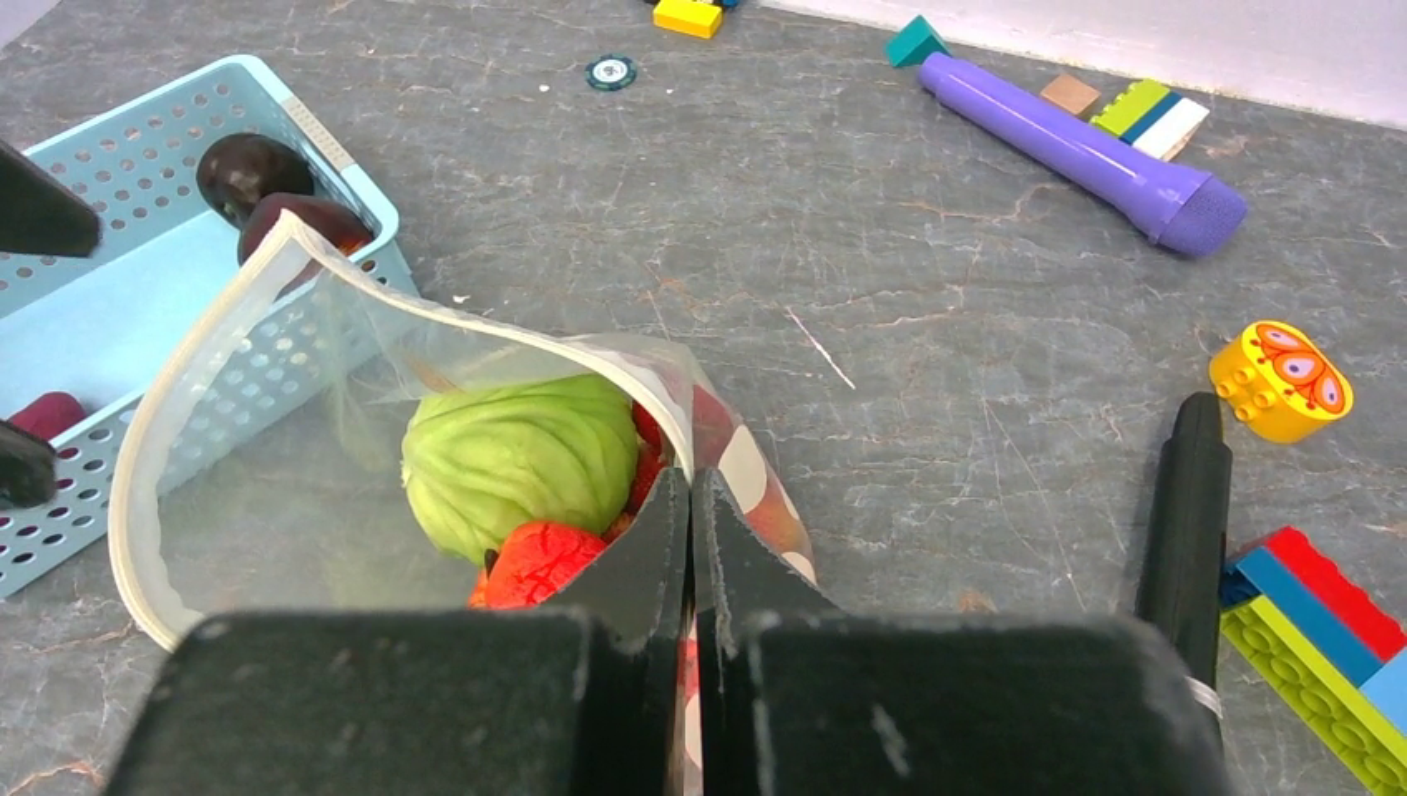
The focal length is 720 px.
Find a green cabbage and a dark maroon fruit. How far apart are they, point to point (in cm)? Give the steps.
Green cabbage: at (515, 451), depth ≈ 27.2 cm
Dark maroon fruit: at (251, 166), depth ≈ 44.7 cm
Difference in the image plane ≈ 27.0 cm
Depth difference = 44.7 - 27.2 = 17.5 cm
Distance = √(difference in the image plane² + depth difference²) = √(27.0² + 17.5²) = 32.2 cm
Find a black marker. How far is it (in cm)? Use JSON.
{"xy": [1180, 606], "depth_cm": 32.9}
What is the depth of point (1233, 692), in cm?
33.8
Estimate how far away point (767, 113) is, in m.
0.533
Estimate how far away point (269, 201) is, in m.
0.409
